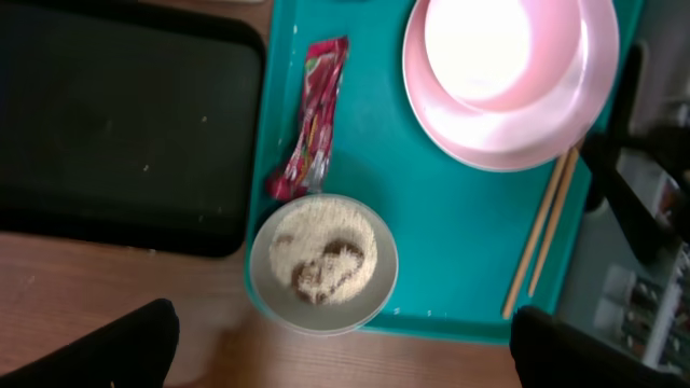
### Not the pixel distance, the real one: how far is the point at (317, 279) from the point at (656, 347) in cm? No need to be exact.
Approximately 26 cm.

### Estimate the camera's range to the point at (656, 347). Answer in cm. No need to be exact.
26 cm or so.

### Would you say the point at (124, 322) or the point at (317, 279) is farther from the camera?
the point at (317, 279)

